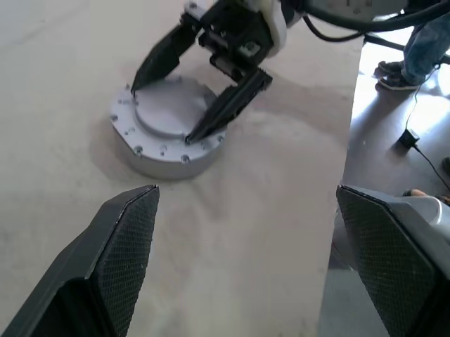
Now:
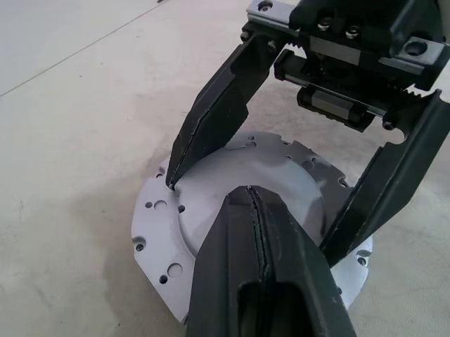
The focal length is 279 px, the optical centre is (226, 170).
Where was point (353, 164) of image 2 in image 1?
hidden
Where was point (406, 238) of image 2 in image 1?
[257, 139]
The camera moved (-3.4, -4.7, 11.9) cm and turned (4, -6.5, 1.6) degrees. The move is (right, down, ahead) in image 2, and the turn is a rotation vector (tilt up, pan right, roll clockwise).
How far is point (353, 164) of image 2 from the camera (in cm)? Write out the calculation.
Same point in image 1: hidden, so can't triangulate
Depth by eye: about 17.4 cm
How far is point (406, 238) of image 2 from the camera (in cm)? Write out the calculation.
Same point in image 1: (257, 139)
Lens distortion: small
Corrected for the turn = (257, 139) rotated by (-4, 6.5, -1.6) degrees = (289, 157)
Shift in x = 289 - 406 = -117 px
Pixels from centre = 289 - 226 = 63 px
Depth = (focal length * move right - pixels from centre * move ahead) / shift = (279 * (-3.4) - 63 * 11.9) / (-117) = (-948.6 - 749.7) / (-117) = -1698.3 / (-117) = 14.5 cm
